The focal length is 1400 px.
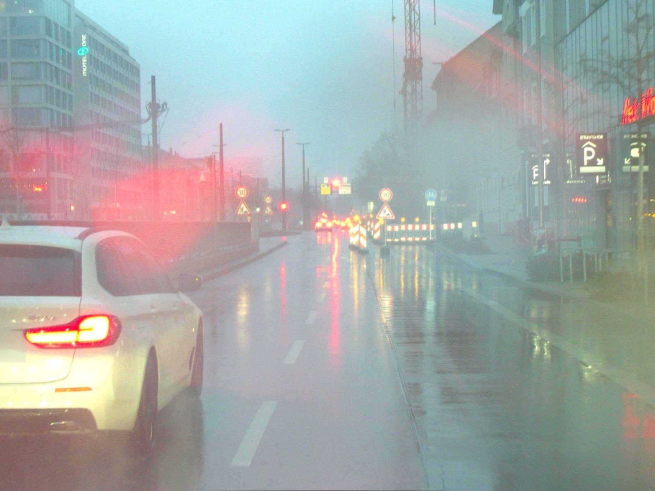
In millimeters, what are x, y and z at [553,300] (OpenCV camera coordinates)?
(5821, 1410, 36216)

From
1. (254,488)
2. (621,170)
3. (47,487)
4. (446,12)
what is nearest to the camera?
(47,487)

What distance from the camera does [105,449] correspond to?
7360 millimetres

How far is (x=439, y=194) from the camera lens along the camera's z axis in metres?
73.1

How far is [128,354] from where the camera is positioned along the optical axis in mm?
7904

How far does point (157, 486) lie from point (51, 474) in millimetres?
551

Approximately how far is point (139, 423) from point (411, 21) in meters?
57.3

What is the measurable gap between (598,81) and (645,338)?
4850 mm

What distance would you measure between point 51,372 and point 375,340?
189 ft

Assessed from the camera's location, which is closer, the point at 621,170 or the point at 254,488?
the point at 254,488

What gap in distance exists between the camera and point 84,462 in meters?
7.32

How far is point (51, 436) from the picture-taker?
7.22 metres

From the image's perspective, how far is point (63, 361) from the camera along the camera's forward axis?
7287mm

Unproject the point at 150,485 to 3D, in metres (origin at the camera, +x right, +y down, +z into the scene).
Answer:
(-1.00, 1.35, 7.95)

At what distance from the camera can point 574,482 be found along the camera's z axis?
853cm

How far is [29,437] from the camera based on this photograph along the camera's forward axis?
719 cm

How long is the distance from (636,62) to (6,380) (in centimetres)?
2163

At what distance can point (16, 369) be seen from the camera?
7306mm

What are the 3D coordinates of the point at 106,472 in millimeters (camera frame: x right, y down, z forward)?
(-1143, 1164, 7242)

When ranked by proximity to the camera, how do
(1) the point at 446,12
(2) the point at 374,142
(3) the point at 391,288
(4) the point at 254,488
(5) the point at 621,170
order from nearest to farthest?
1. (4) the point at 254,488
2. (5) the point at 621,170
3. (1) the point at 446,12
4. (2) the point at 374,142
5. (3) the point at 391,288

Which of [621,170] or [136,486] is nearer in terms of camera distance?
[136,486]

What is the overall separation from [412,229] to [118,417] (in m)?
70.7
